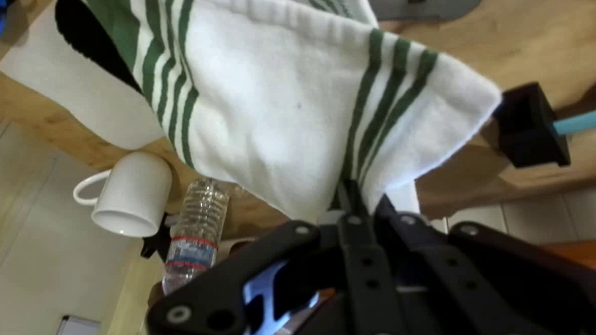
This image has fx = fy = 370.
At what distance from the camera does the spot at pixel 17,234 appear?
Looks like 55.2 in.

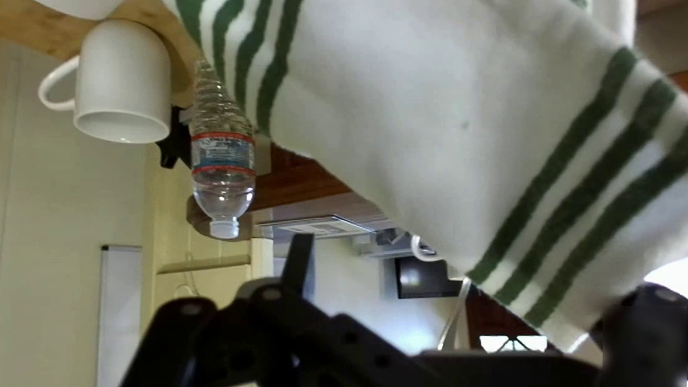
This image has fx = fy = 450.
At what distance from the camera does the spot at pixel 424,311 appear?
Looks like 145.9 in.

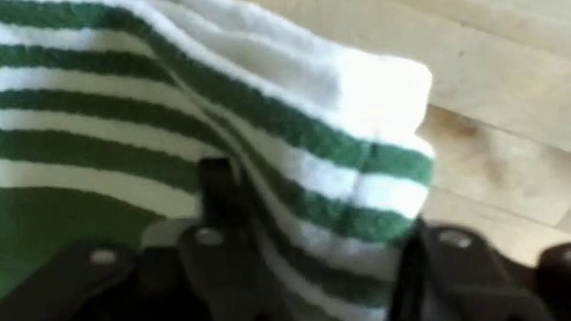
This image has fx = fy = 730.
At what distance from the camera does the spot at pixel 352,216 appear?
Looks like 5.6 in.

